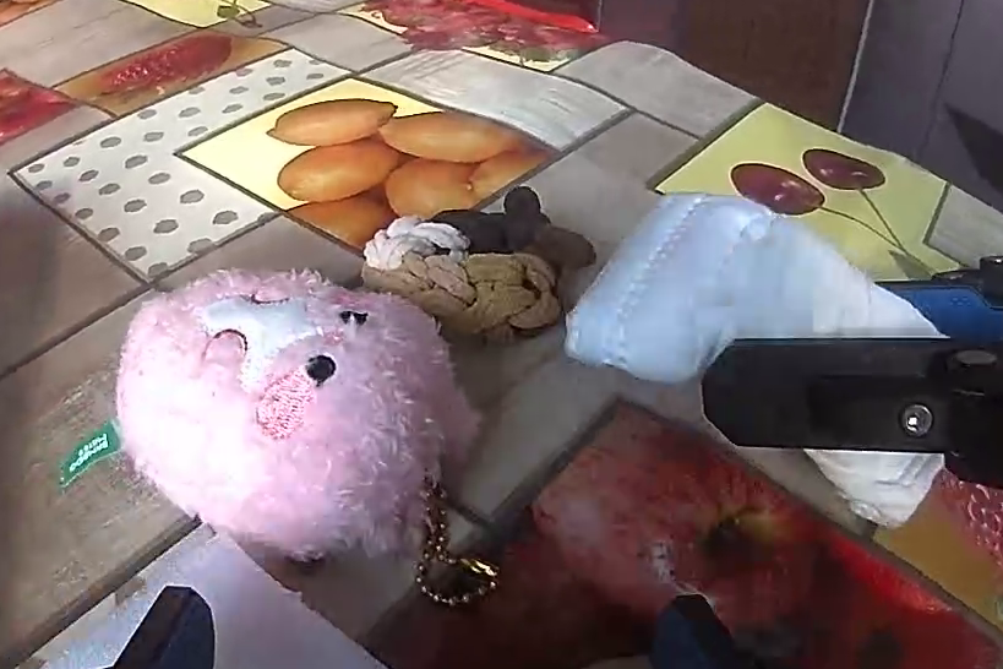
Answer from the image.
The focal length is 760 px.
The white cloth seen at (709, 270) and the fluffy pink plush toy seen at (294, 408) are 78 mm apart.
The physical width of the fluffy pink plush toy comes out to 69 mm.
